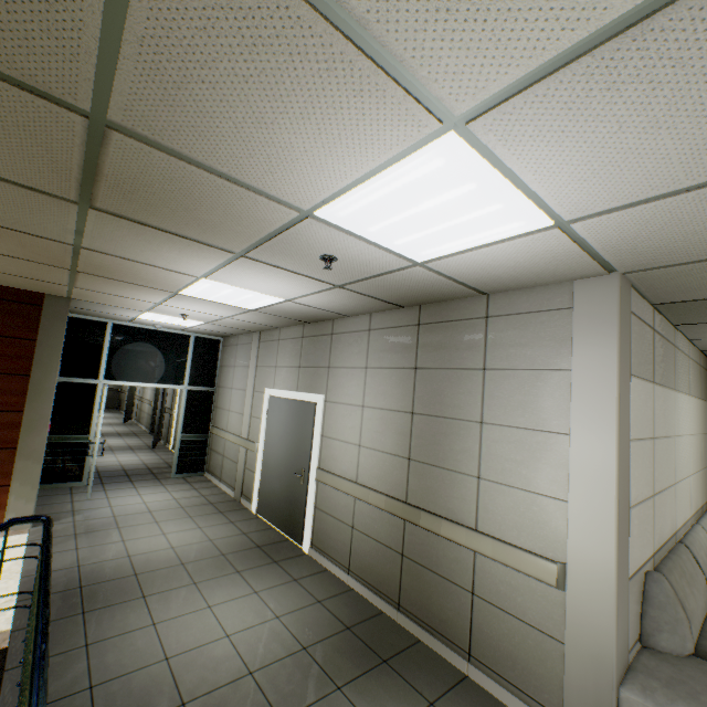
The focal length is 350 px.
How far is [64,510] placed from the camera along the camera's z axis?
18.4ft

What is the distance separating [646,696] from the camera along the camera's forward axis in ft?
7.11

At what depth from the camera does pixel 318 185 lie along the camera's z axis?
175 cm

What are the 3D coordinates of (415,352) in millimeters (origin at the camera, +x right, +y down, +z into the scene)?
(690, -6, 3908)

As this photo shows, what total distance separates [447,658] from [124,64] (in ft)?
14.6

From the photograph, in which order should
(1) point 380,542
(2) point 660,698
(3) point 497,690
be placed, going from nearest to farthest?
(2) point 660,698 < (3) point 497,690 < (1) point 380,542

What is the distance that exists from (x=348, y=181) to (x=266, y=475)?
215 inches

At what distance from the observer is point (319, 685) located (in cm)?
275

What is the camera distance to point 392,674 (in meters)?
2.92

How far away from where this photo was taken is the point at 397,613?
3613 mm

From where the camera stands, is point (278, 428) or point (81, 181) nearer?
point (81, 181)

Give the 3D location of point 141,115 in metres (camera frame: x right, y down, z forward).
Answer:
(-0.83, -0.93, 1.38)

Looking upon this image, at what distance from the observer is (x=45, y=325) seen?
5.07m

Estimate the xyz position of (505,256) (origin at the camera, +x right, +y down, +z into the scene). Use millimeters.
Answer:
(1038, -661, 2416)

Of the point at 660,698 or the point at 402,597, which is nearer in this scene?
the point at 660,698

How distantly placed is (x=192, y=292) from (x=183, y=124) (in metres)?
3.09

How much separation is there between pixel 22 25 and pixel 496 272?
2.69 meters

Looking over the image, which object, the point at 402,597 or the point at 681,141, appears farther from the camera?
the point at 402,597

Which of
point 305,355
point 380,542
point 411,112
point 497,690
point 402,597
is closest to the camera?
point 411,112

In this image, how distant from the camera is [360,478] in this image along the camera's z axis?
4.31m

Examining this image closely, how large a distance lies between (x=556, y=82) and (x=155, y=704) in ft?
13.4

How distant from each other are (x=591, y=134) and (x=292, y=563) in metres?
5.10

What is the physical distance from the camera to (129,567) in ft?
13.7
